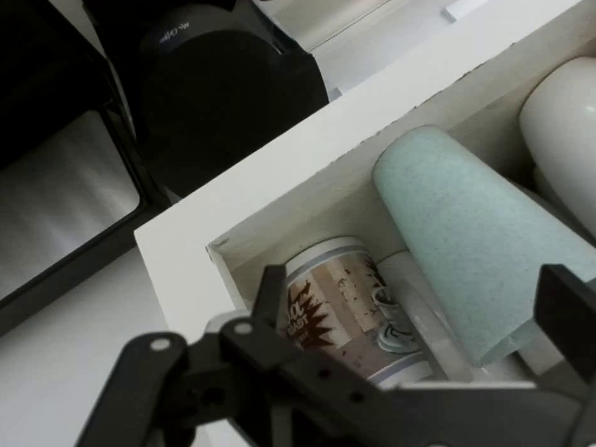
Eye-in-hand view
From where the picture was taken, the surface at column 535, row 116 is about 0.311 meters away.
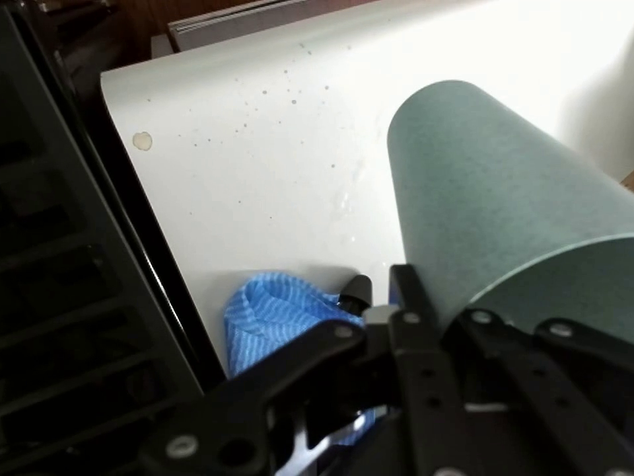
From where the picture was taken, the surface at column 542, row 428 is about 0.081 meters away.
